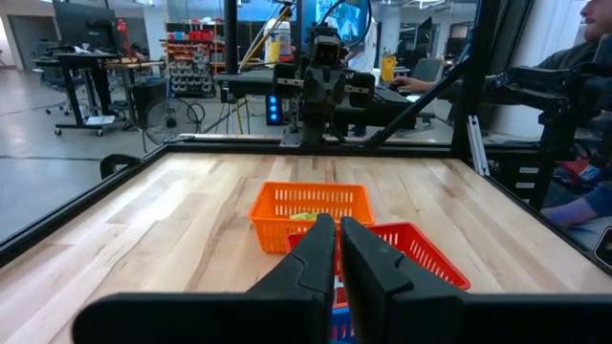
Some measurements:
What is the true 3D distance from pixel (175, 247) to pixel (8, 108)? A rough figure will do.

480 cm.

For this image, is the camera closer to pixel (8, 108) or not, when compared with pixel (175, 247)? Write 1 for yes and 0 for no.

0

Compare pixel (430, 268) with pixel (186, 89): which one is closer to the camera?

Pixel (430, 268).

